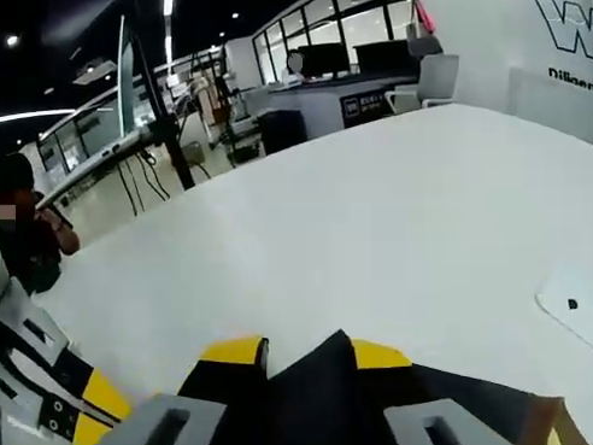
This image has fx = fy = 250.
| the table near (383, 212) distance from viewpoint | 238 mm |
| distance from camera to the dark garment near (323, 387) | 107 mm |
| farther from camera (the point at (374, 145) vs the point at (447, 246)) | the point at (374, 145) |
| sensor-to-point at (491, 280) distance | 139 mm |
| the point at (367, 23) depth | 2691 mm |
